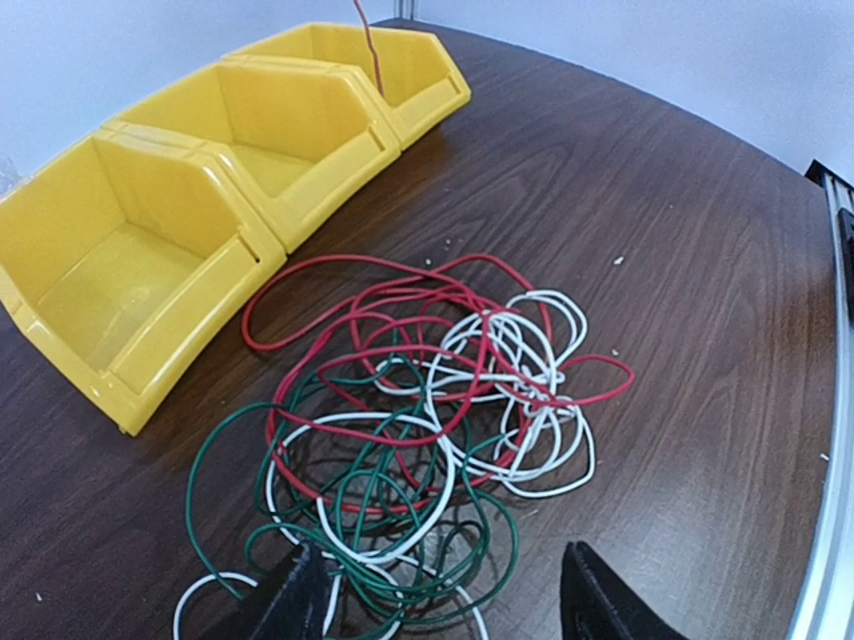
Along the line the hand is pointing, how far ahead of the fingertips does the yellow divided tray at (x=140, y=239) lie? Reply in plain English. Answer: In the pointing direction, the distance still to close between the jaws and the yellow divided tray at (x=140, y=239) is 203 mm.
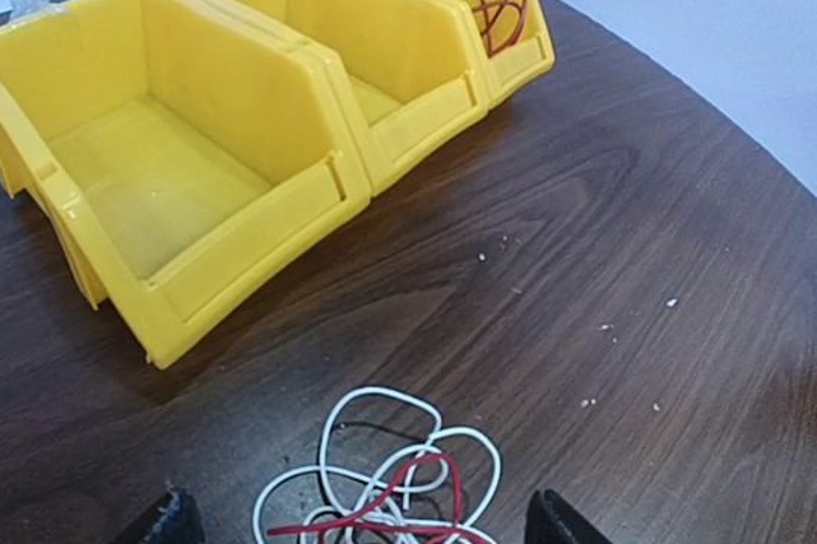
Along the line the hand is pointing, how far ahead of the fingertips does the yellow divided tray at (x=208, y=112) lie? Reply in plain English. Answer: In the pointing direction, the distance still to close between the jaws and the yellow divided tray at (x=208, y=112) is 198 mm.
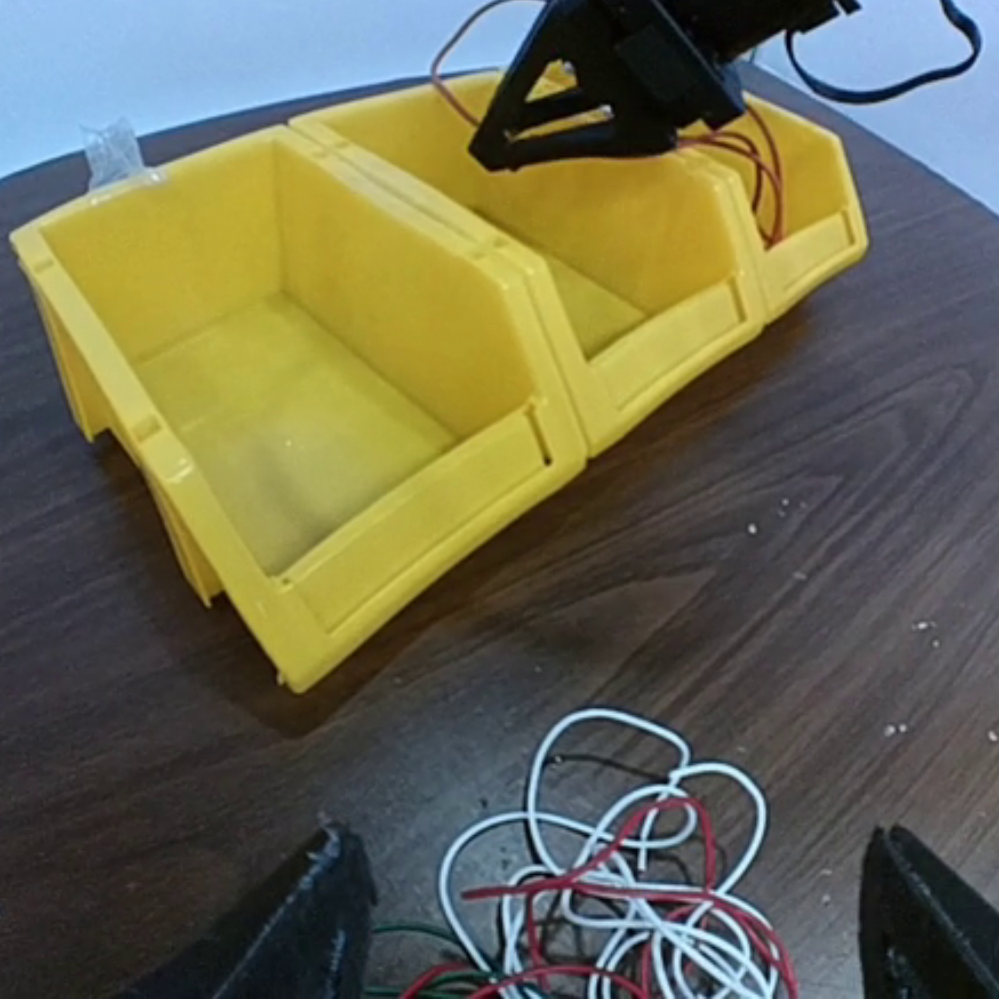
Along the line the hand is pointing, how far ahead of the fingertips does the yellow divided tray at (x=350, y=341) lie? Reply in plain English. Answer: In the pointing direction, the distance still to close between the jaws and the yellow divided tray at (x=350, y=341) is 224 mm.
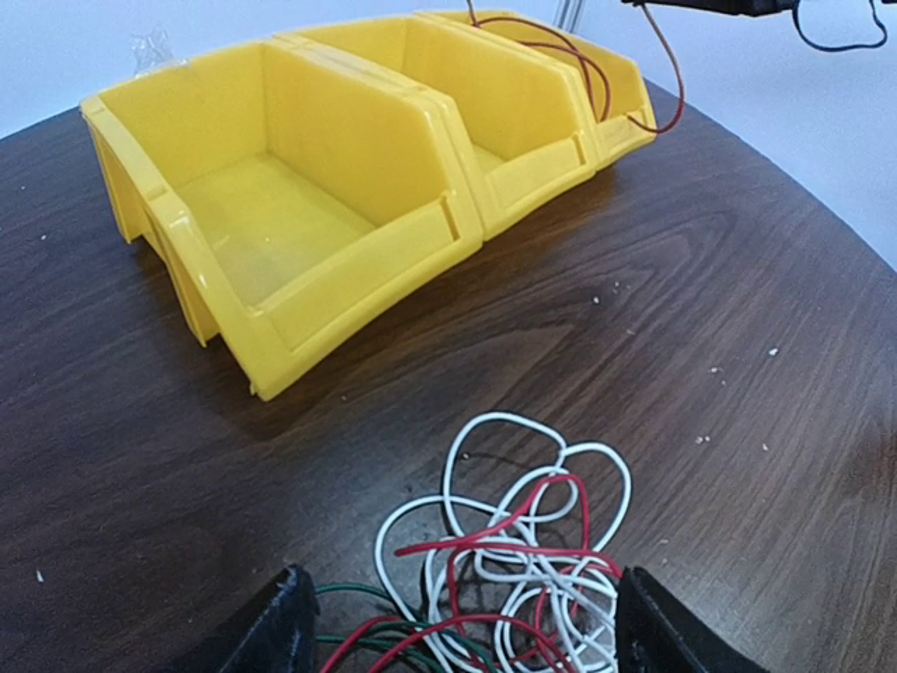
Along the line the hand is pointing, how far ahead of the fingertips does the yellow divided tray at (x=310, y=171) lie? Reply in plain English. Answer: In the pointing direction, the distance still to close between the jaws and the yellow divided tray at (x=310, y=171) is 206 mm.
